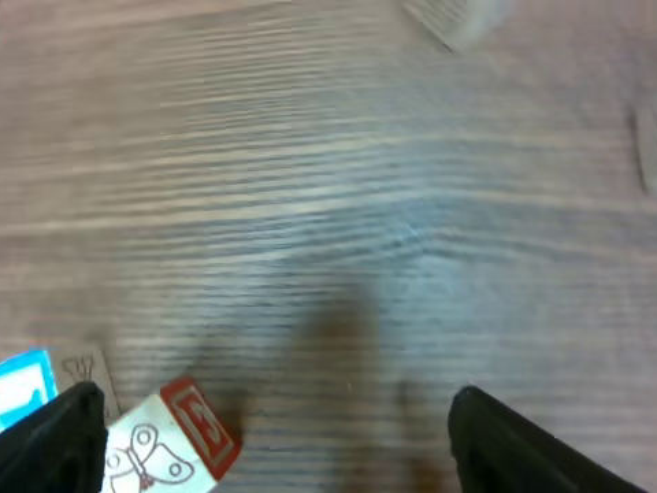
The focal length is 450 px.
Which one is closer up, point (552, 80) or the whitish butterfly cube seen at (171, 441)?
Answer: the whitish butterfly cube seen at (171, 441)
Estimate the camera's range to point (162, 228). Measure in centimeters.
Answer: 15.5cm
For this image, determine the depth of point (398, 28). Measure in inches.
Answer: 6.5in
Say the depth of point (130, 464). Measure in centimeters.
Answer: 11.4cm
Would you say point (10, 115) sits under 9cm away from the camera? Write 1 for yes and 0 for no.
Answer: 0
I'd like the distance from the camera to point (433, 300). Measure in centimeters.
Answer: 14.8cm
